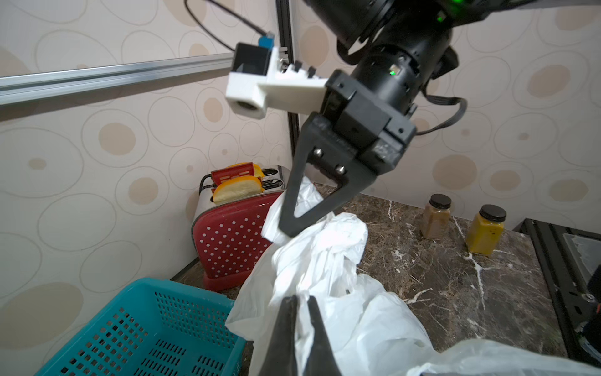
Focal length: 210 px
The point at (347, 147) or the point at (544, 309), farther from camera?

For the point at (347, 147) versus the point at (544, 309), the deeper object is the point at (544, 309).

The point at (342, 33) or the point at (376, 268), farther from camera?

For the point at (342, 33) versus the point at (376, 268), the deeper object is the point at (376, 268).

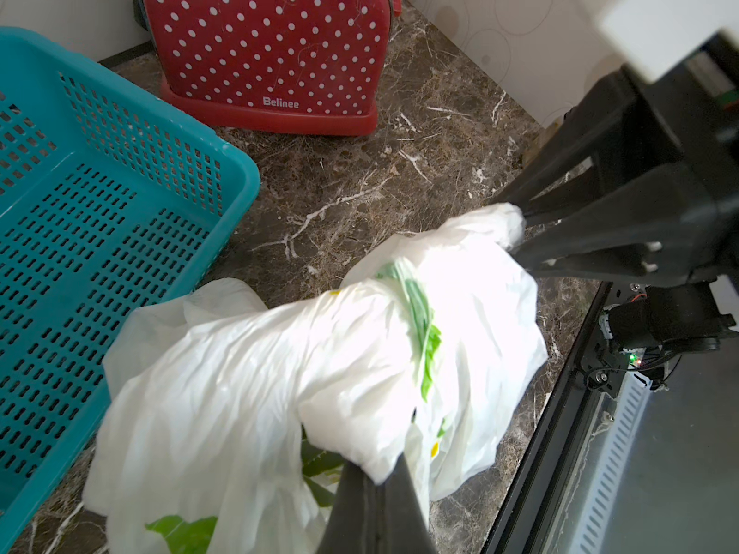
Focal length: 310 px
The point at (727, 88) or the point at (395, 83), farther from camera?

For the point at (727, 88) versus the point at (395, 83), the deeper object is the point at (395, 83).

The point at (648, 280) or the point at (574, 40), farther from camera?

For the point at (648, 280) versus the point at (574, 40), the deeper object is the point at (574, 40).

